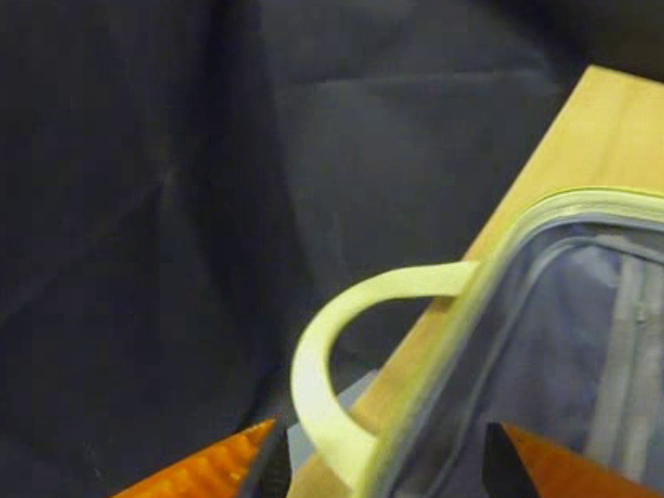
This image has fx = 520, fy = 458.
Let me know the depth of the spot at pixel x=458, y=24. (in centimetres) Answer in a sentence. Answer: The spot at pixel x=458, y=24 is at a depth of 58.1 cm.
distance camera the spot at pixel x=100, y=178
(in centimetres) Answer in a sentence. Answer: The depth of the spot at pixel x=100, y=178 is 53.3 cm.
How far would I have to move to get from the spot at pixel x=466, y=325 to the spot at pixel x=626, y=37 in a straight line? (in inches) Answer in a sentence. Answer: The direct distance between the spot at pixel x=466, y=325 and the spot at pixel x=626, y=37 works out to 18.8 in.
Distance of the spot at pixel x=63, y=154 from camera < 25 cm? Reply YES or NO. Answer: NO
